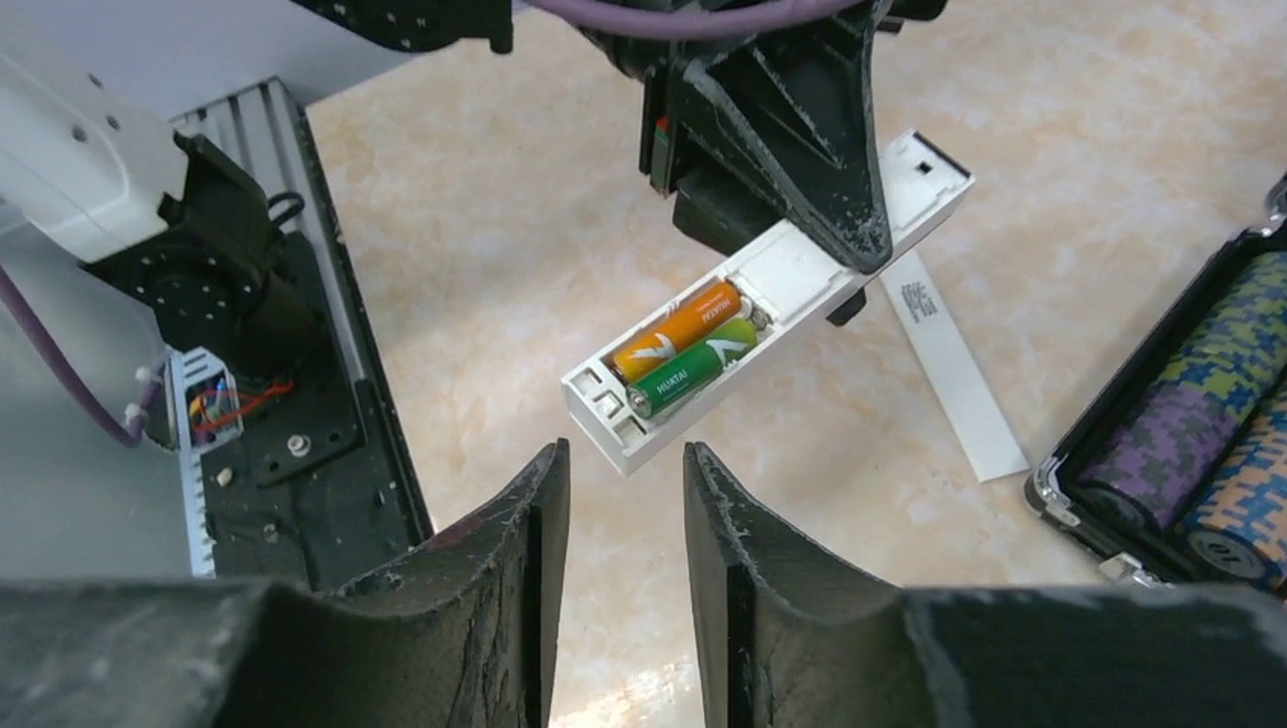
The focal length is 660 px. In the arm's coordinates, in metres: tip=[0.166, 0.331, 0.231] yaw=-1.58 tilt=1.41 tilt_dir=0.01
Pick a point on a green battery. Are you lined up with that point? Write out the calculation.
Green battery: pixel (694, 367)
Spot straight below the gripper: (689, 625)
Error right in the image ≈ 0.016 m
Error up in the image ≈ 0.033 m
Image right, in the arm's axes = (cos(yaw), sin(yaw)) = (cos(-1.58), sin(-1.58)) = (-0.009, -1.000)
Image up, in the arm's axes = (-sin(yaw), cos(yaw)) = (1.000, -0.009)
Move = error right · image right + error up · image up = 0.016 · (-0.009, -1.000) + 0.033 · (1.000, -0.009) = (0.033, -0.016) m
New position = tip + move = (0.166, 0.331) + (0.033, -0.016) = (0.199, 0.315) m
Distance to move = √(0.033² + (-0.016)²) = 0.037 m
Lined up (within 0.02 m)? 0.037 ≥ 0.02, so no
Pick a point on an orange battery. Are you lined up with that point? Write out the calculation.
Orange battery: pixel (677, 332)
Spot straight below the gripper: (689, 625)
Error right in the image ≈ 0.012 m
Error up in the image ≈ 0.044 m
Image right, in the arm's axes = (cos(yaw), sin(yaw)) = (cos(-1.58), sin(-1.58)) = (-0.009, -1.000)
Image up, in the arm's axes = (-sin(yaw), cos(yaw)) = (1.000, -0.009)
Move = error right · image right + error up · image up = 0.012 · (-0.009, -1.000) + 0.044 · (1.000, -0.009) = (0.044, -0.012) m
New position = tip + move = (0.166, 0.331) + (0.044, -0.012) = (0.210, 0.319) m
Distance to move = √(0.044² + (-0.012)²) = 0.046 m
Lined up (within 0.02 m)? 0.046 ≥ 0.02, so no
